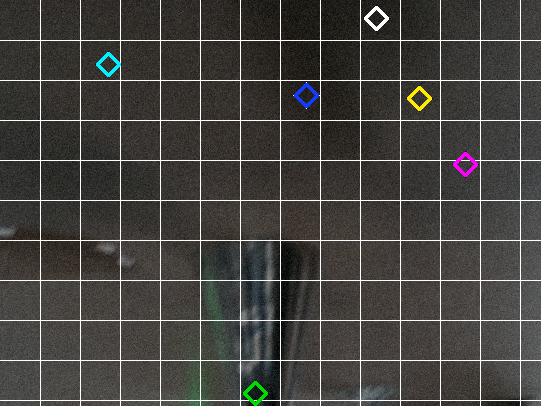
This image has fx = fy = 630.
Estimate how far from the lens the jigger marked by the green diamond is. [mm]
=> 175
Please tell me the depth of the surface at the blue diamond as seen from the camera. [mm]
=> 107
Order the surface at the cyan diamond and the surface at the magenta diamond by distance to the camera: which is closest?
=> surface at the cyan diamond
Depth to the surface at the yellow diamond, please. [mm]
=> 109
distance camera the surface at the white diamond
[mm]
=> 90
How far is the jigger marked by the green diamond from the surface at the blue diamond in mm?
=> 99
